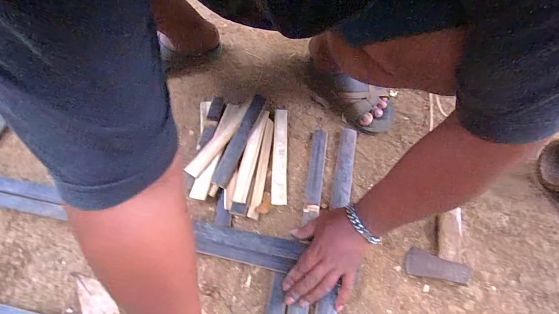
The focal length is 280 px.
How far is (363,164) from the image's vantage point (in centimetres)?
56.7

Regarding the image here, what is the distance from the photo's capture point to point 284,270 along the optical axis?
452 mm

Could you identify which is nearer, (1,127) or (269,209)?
(269,209)

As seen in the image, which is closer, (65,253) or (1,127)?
(65,253)

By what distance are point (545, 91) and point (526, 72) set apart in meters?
0.03

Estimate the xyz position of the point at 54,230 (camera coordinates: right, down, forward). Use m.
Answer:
(-0.395, 0.129, 0.494)

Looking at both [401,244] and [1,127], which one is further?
[1,127]

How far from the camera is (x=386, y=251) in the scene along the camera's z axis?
48.9 cm

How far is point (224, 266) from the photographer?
0.47 m

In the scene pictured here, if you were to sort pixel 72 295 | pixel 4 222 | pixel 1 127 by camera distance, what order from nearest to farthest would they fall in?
1. pixel 72 295
2. pixel 4 222
3. pixel 1 127

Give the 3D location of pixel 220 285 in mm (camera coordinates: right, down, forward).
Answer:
(-95, 210, 460)

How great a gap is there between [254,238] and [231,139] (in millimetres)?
196

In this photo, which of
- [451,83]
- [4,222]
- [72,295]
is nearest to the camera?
[451,83]

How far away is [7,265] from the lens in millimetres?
469

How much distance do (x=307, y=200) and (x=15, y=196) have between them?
53.2 centimetres

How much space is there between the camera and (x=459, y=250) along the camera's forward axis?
47.5 centimetres

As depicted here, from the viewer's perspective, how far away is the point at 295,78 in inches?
26.71

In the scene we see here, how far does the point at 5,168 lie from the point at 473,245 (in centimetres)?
88.1

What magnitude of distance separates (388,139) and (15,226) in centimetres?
72.1

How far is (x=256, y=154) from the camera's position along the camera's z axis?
0.55 metres

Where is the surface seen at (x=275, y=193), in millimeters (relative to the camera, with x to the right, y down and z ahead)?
(-7, 68, 527)

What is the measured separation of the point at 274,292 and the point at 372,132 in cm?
36.7

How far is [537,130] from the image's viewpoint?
21.9 cm
